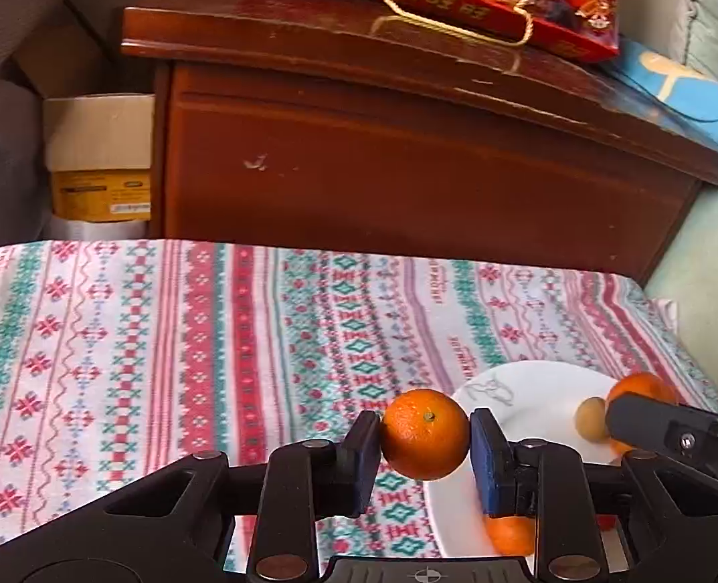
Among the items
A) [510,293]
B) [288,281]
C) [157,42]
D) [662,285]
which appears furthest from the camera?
[662,285]

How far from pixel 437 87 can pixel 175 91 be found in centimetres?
16.3

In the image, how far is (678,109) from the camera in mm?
413

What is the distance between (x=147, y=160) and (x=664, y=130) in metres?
0.439

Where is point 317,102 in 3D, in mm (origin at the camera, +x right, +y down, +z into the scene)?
(-28, -117, 296)

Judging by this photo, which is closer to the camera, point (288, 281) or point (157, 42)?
point (157, 42)

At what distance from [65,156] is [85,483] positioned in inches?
13.10

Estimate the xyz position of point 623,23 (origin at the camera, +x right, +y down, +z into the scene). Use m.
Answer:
(0.394, -0.425, 0.614)

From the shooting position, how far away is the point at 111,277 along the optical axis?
11.39 inches

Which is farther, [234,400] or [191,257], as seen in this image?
[191,257]

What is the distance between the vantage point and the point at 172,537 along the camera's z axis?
0.219 ft

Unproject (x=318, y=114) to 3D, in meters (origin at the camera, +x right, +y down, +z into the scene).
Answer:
(-0.027, -0.111, 0.301)

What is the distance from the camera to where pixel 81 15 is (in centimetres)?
54.5

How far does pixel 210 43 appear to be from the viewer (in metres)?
0.250

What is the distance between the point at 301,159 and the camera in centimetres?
32.0

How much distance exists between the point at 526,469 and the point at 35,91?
1.649 feet

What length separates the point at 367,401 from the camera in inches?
10.54

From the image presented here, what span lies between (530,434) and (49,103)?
1.580 feet

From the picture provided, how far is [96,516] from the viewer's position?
0.069m

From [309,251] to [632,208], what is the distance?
27.1cm

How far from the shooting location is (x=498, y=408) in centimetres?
27.7

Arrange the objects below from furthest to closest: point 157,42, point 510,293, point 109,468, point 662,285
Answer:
point 662,285
point 510,293
point 157,42
point 109,468
